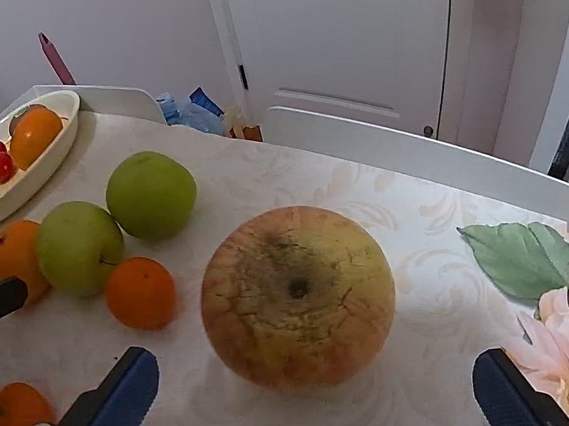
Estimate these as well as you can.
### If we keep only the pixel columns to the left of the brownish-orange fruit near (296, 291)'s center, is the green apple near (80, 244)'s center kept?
yes

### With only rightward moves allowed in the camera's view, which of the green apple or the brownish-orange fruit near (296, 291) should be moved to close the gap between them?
the green apple

